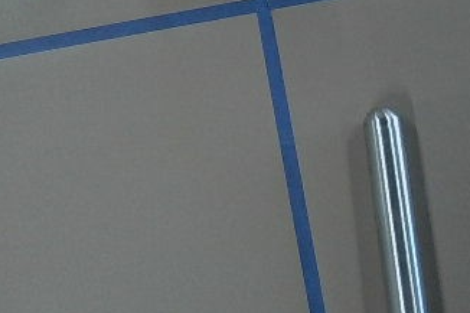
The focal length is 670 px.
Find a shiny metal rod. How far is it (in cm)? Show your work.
Position in the image: (389, 169)
Opposite edges: (382, 255), (418, 250)
Size in the image = sqrt((418 - 382)^2 + (255 - 250)^2) = 36 px
Actual size: about 2.2 cm
Depth = focal length * actual size / size in the image = 670 * 2.2 / 36 = 40.9 cm
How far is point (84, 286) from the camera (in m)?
0.432
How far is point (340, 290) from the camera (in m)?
0.425
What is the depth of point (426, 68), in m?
0.436
